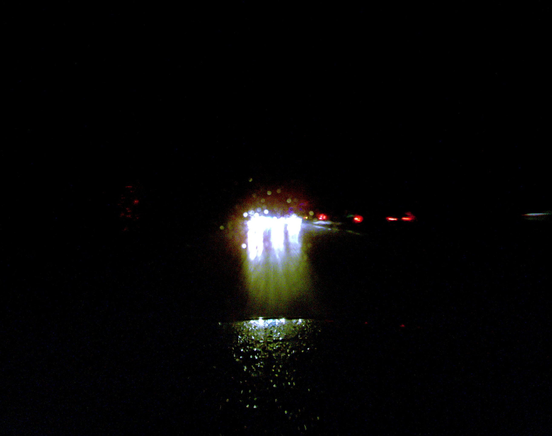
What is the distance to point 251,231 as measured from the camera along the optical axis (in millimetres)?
25404

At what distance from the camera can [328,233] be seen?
61.3 ft

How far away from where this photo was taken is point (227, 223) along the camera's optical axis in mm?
38455

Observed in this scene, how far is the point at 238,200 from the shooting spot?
143 feet

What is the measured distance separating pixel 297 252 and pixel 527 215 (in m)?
17.9

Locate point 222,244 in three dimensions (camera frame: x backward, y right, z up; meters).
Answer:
(-13.36, -3.77, -1.69)

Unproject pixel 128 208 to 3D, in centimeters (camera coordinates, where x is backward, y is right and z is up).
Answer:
(-1595, -1224, 98)

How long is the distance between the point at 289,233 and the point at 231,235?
6.30 meters

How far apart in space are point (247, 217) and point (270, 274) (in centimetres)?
6923

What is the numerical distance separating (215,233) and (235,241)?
405 inches

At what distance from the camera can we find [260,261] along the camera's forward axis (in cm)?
766

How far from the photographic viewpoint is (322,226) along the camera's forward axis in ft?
97.4

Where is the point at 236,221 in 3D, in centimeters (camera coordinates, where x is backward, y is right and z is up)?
(-5085, -1073, -41)

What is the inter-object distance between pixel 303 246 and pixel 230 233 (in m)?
13.3

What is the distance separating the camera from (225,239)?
17.0m

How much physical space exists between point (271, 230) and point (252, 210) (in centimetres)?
3901

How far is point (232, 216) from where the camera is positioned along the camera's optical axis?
45.8m

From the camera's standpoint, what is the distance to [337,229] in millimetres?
22128
